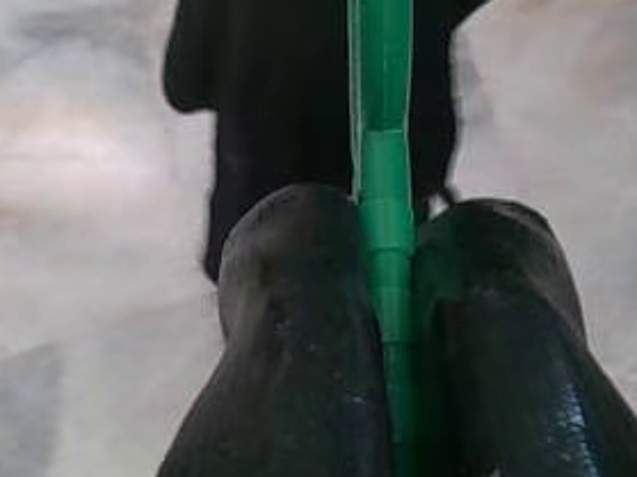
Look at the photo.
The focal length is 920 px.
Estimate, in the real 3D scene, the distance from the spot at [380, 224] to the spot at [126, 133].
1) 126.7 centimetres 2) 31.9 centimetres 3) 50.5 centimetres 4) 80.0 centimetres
4)

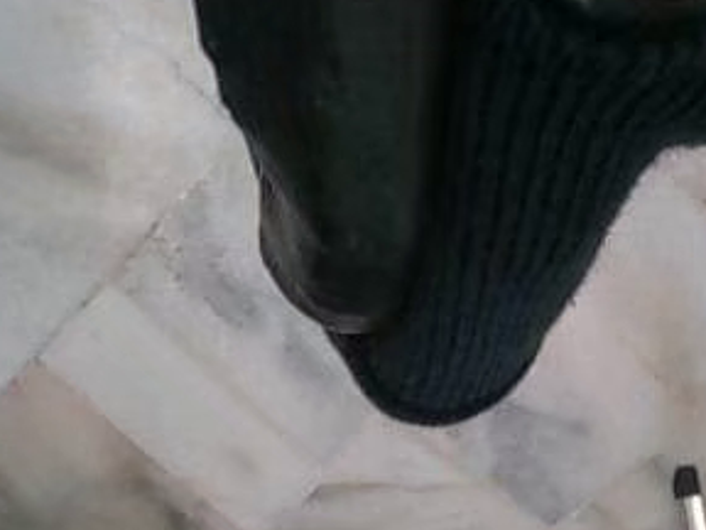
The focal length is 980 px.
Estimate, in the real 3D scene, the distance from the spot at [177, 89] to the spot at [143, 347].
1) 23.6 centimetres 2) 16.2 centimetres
1)

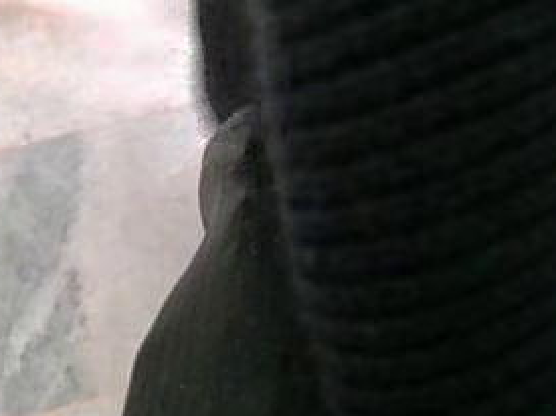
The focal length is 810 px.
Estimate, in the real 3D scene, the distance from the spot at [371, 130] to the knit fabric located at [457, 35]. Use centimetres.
1.0 centimetres

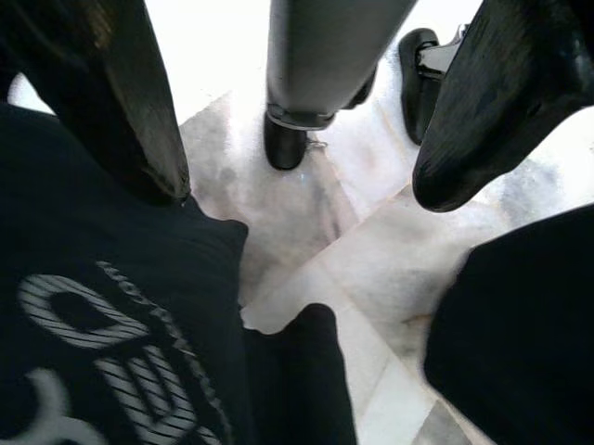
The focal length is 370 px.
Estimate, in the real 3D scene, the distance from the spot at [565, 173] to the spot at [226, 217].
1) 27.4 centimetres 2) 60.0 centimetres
2)

